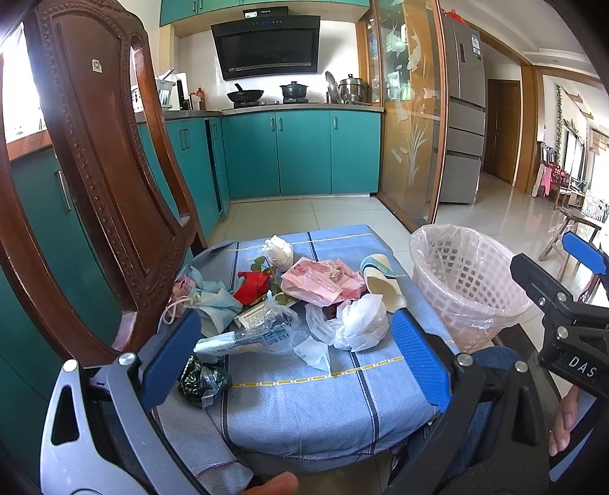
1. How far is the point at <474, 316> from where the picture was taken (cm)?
25.0 cm
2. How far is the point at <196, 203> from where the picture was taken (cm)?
116.9 cm
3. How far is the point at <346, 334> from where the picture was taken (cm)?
25.8 cm
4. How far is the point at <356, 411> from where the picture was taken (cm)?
20.3 cm
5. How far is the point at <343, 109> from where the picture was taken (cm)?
157.4 cm
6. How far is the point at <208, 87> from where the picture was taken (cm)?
178.6 cm
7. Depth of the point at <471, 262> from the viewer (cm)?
43.5 cm
